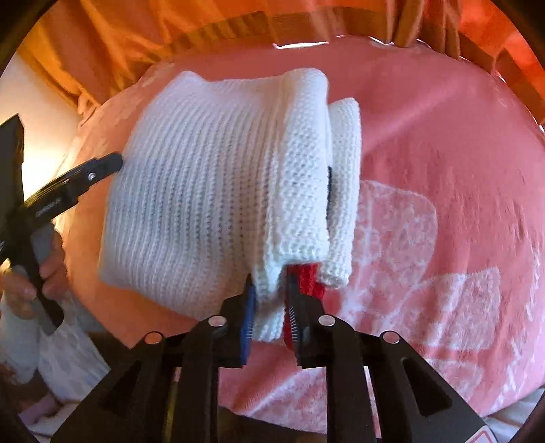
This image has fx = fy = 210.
What distance separates pixel (x=216, y=63) from the camera? Measure in centimetres. Format: JSON
Answer: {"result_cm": 32.9}
From where this photo was taken, how far away is pixel (x=196, y=196)? Measure in centimetres. Format: JSON
Answer: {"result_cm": 13.2}
Find a white knit. Give the pixel, then the depth in centimetres. Format: JSON
Answer: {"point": [211, 191], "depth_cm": 13.0}
